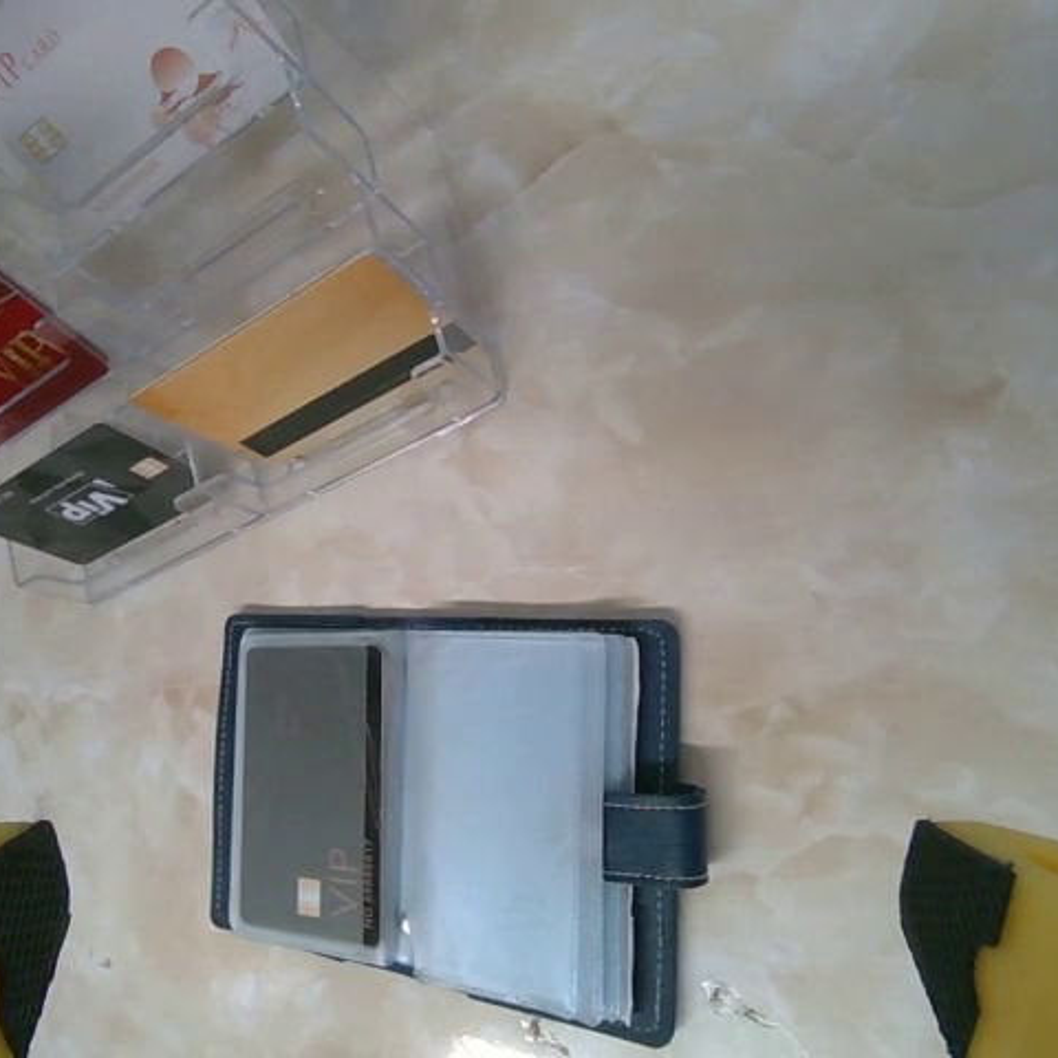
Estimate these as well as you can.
### Give me a length estimate for the black card @ (311,739). Measure in inches. No need to be exact. Just the number.
3

